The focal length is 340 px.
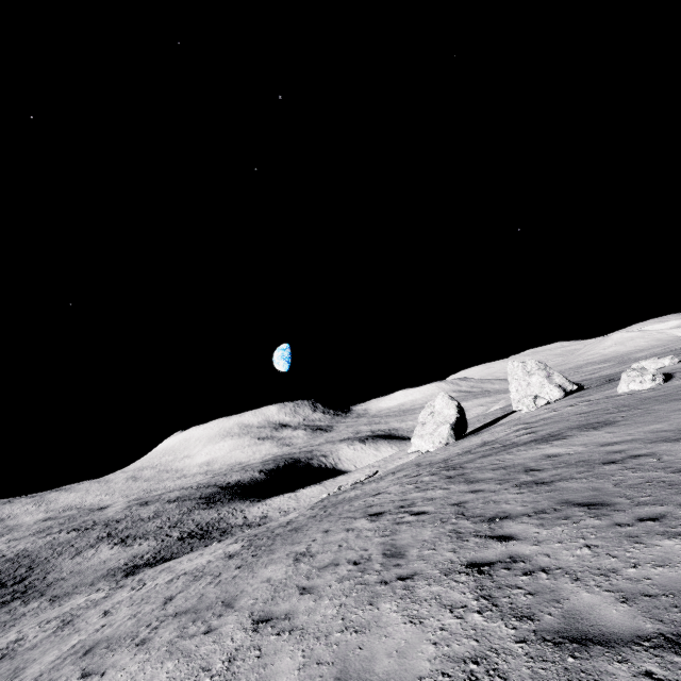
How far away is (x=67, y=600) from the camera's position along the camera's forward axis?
36.4 meters

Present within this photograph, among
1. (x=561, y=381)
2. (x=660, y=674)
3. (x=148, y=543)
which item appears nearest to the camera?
(x=660, y=674)

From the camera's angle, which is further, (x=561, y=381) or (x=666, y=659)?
(x=561, y=381)

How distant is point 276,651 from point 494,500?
625 cm

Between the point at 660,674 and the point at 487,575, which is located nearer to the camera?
the point at 660,674

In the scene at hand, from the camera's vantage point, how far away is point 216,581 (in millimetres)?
10898

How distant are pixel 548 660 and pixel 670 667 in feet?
3.24

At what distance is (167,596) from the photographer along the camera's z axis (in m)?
11.5

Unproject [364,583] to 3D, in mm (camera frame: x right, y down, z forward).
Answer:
(456, 4627, 6480)

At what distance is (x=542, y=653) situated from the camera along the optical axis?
11.6ft

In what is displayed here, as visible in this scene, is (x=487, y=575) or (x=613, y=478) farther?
(x=613, y=478)

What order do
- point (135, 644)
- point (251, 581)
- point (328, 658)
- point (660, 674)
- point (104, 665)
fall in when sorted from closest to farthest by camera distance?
point (660, 674) < point (328, 658) < point (104, 665) < point (135, 644) < point (251, 581)

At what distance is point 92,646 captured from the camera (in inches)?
352

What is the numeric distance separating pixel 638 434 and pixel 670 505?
6381 mm

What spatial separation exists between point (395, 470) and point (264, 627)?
23795 mm

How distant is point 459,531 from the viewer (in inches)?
296

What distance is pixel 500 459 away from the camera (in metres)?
13.8

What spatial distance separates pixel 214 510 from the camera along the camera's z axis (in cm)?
7844

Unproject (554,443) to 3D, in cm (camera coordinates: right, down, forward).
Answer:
(833, 399, 1323)

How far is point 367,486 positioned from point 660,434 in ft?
59.4

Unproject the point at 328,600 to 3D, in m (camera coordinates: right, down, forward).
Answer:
(-0.23, 4.79, 6.27)

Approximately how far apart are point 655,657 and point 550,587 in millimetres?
1499

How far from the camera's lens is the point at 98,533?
7750cm
